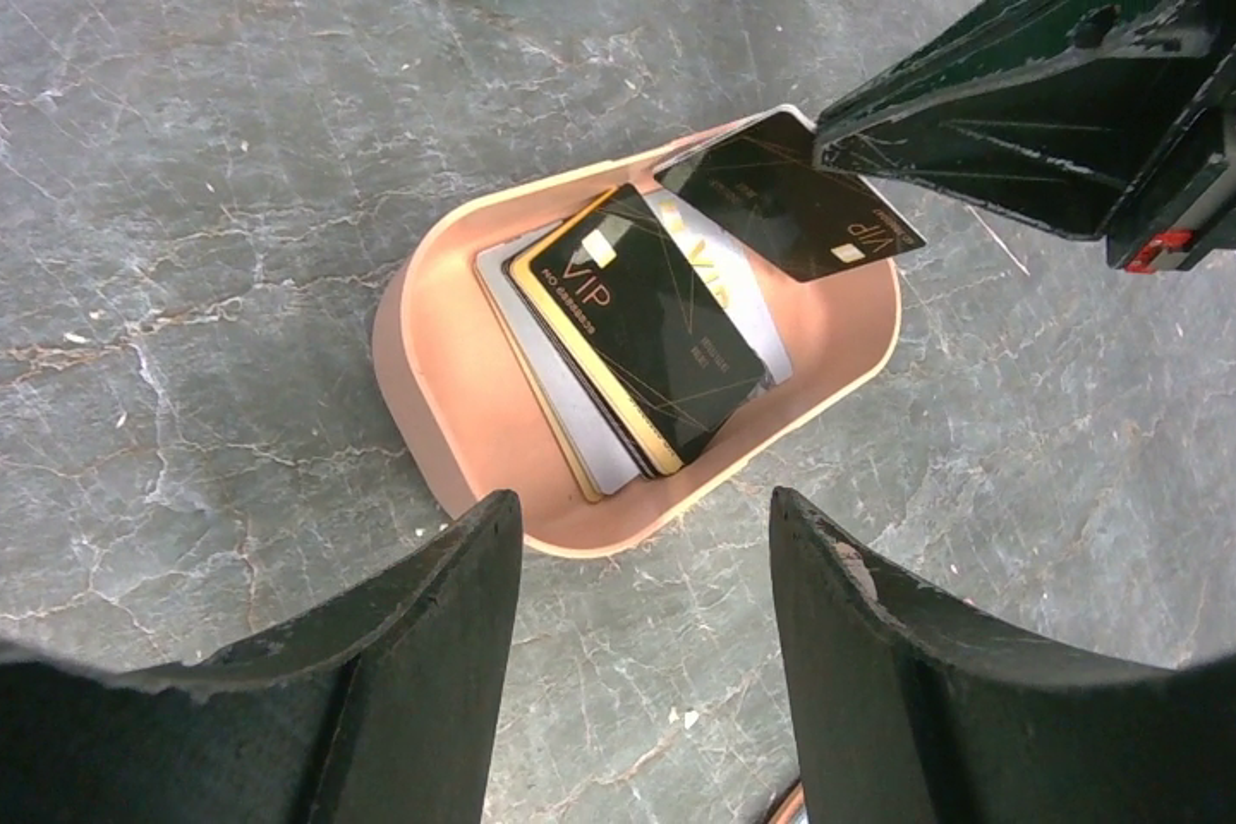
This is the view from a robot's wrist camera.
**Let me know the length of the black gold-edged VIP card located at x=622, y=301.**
87 mm

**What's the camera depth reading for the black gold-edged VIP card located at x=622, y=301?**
245 mm

